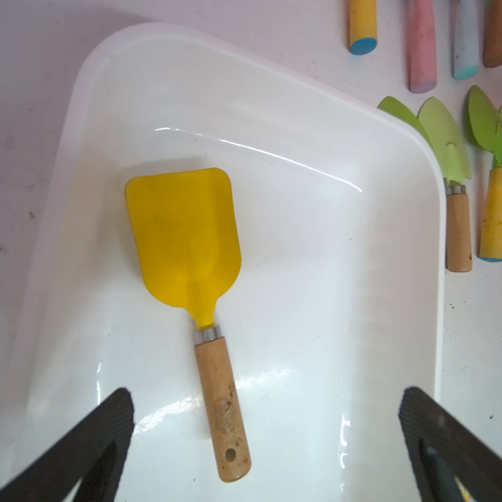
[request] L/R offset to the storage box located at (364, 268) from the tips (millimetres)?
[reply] From here, 89 mm to the right.
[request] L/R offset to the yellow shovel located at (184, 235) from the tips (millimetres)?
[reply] From here, 53 mm to the left.
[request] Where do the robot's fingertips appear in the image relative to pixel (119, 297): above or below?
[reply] In the image, the robot's fingertips are below pixel (119, 297).
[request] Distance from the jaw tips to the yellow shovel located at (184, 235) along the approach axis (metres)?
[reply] It's 0.104 m.
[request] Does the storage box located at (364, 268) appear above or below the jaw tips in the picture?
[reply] In the picture, the storage box located at (364, 268) is above the jaw tips.
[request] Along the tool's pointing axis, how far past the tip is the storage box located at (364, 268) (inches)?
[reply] 6.2 in ahead.
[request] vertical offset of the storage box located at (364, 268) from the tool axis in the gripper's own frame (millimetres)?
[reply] Move the gripper 43 mm down.
